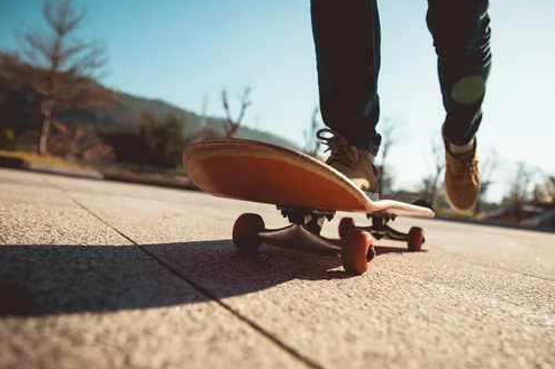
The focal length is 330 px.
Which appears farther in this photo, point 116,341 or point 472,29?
point 472,29

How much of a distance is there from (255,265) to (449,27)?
1234mm

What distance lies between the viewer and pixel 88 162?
58.6 feet

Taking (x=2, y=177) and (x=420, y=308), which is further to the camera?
(x=2, y=177)

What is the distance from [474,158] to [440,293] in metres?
1.11

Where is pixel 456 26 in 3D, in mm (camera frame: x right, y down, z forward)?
(729, -644, 1334)

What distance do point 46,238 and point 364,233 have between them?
94cm

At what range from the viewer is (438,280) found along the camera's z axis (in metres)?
1.08

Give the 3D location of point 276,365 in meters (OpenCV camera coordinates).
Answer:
(0.00, 0.23, 0.42)

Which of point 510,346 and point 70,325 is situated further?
point 510,346

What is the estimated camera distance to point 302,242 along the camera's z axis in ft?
3.66

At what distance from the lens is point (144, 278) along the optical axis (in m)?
0.68

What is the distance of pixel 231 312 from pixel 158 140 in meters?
22.9

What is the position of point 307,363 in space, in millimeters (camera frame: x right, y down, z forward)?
(38, 232, 428)

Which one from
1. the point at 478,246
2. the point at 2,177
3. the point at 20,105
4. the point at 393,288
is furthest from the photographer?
the point at 20,105

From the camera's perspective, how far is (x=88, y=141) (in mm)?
28237

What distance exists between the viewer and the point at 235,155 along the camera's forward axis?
0.94m

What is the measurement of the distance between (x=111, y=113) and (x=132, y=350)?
163 ft

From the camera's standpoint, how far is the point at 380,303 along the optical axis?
2.39 ft

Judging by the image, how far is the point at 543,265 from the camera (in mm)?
2009

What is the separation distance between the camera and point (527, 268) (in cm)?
173

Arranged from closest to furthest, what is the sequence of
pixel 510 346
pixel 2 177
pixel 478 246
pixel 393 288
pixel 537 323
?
pixel 510 346 → pixel 537 323 → pixel 393 288 → pixel 478 246 → pixel 2 177

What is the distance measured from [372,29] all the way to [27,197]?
2.13 m
